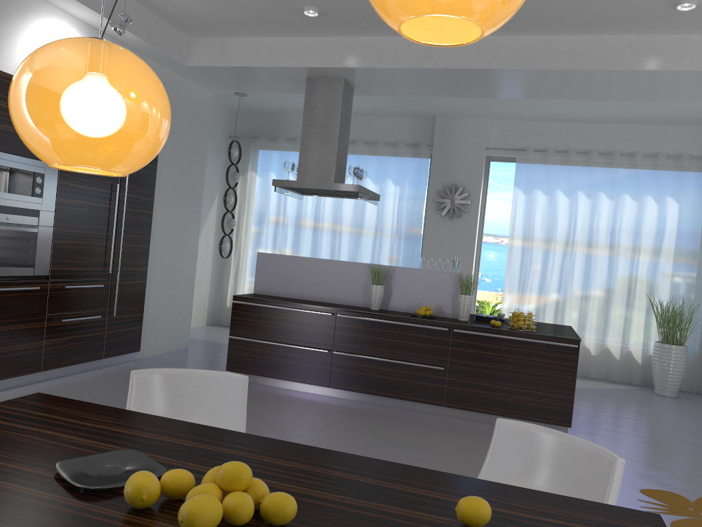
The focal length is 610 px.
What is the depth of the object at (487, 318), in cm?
607.8
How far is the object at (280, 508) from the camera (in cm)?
134.2
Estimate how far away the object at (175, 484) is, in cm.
141.9
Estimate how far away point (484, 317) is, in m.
6.068
